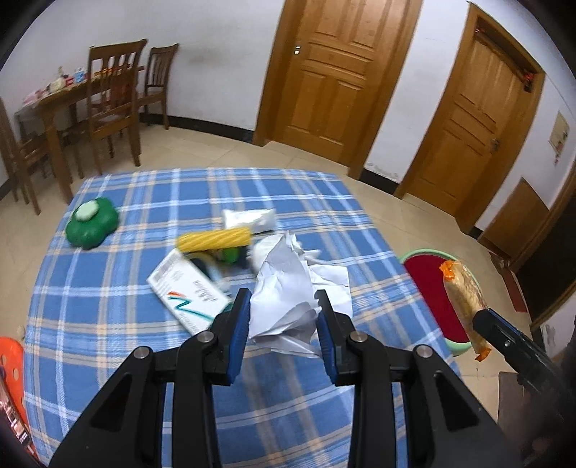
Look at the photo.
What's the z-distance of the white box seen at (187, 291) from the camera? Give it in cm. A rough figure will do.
19 cm
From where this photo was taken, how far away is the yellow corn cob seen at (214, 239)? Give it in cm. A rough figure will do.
21 cm
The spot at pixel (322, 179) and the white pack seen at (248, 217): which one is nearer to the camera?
the white pack seen at (248, 217)
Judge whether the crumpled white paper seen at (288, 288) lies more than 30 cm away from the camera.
no
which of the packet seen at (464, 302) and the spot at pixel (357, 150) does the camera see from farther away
the spot at pixel (357, 150)
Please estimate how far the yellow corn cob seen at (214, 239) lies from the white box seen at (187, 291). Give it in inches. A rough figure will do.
2 in
